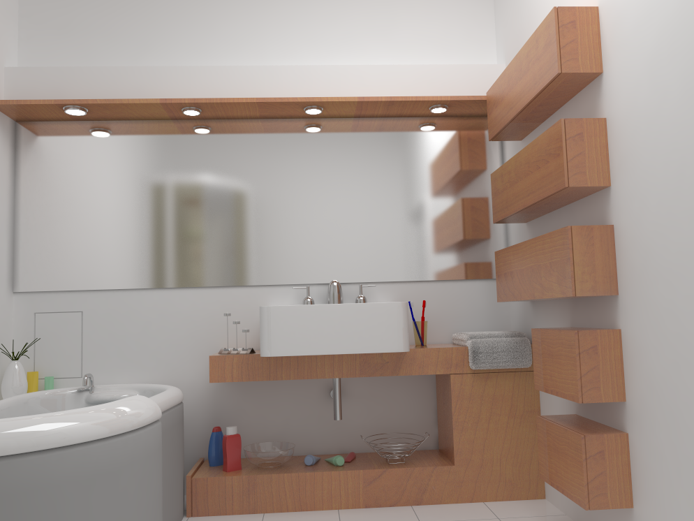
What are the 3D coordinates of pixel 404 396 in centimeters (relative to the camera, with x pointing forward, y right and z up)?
(321, 30, -71)

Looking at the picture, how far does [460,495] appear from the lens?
112 inches

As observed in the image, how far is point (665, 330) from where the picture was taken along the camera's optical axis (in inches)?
73.2

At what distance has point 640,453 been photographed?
6.61ft

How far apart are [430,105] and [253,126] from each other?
933mm

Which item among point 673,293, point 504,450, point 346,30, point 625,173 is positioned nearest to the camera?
point 673,293

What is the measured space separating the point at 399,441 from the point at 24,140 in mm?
2487

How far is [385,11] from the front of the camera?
3.40 meters

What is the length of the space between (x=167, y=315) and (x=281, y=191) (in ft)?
2.85

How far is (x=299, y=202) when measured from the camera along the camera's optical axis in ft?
10.7

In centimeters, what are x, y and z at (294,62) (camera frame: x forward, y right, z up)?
(334, -28, 107)

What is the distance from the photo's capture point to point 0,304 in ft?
9.87

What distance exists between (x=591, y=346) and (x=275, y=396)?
5.43ft

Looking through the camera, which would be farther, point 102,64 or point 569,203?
point 102,64

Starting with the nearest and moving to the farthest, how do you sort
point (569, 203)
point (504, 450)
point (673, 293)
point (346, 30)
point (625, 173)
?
point (673, 293) → point (625, 173) → point (569, 203) → point (504, 450) → point (346, 30)

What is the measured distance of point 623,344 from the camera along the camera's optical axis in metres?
2.11

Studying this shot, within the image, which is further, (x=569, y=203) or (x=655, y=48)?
(x=569, y=203)

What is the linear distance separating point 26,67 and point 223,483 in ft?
7.42

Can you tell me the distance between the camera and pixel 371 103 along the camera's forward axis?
122 inches

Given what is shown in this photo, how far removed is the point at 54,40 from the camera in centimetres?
328

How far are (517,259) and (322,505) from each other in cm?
140

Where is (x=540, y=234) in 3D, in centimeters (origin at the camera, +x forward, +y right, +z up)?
(283, 89, 12)

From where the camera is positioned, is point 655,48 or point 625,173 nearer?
point 655,48
